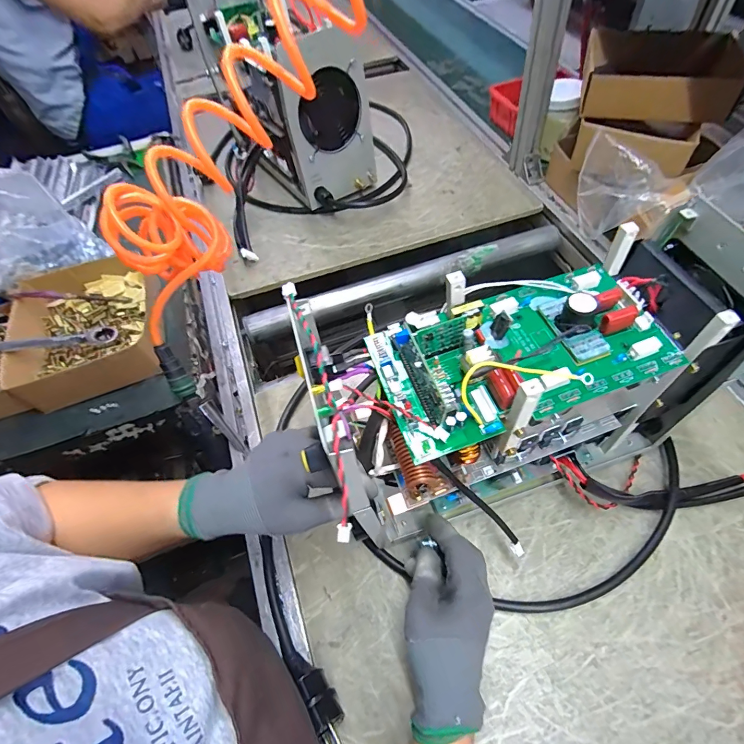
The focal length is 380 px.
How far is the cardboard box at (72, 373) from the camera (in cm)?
53.4
